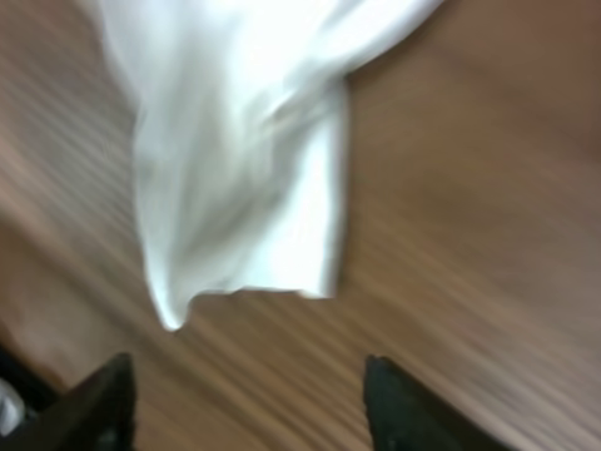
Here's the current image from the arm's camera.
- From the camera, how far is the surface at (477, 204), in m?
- 0.144 meters
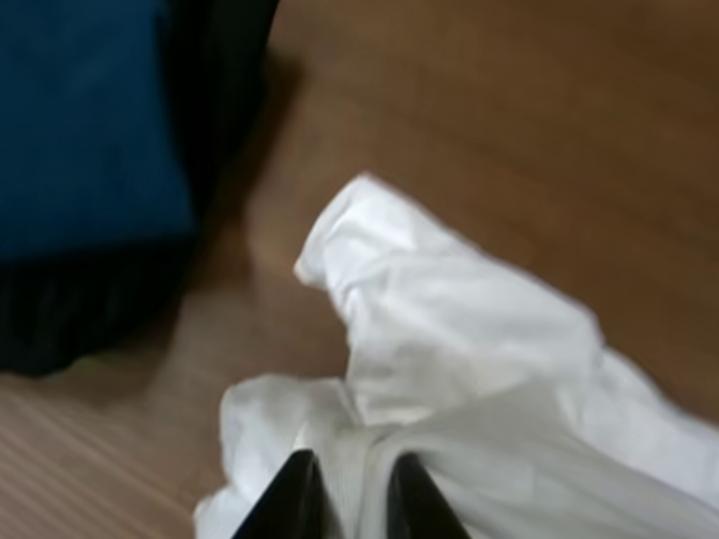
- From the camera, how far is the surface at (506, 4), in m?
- 0.459 meters
